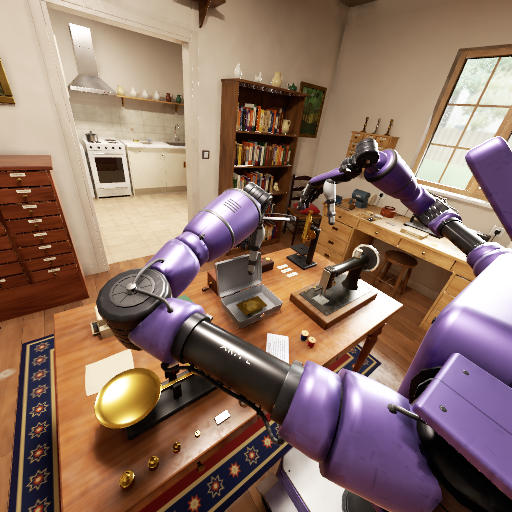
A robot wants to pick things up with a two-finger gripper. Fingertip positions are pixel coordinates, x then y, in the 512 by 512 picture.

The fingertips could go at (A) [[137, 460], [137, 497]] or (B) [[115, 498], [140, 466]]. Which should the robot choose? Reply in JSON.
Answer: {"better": "B", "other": "slips"}

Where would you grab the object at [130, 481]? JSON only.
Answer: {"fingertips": [[115, 491], [138, 471]]}

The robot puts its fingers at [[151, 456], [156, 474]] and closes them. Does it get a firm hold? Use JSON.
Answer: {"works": true}

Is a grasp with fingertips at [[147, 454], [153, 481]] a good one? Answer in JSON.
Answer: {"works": true}

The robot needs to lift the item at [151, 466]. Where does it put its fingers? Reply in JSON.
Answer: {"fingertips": [[152, 454], [155, 476]]}

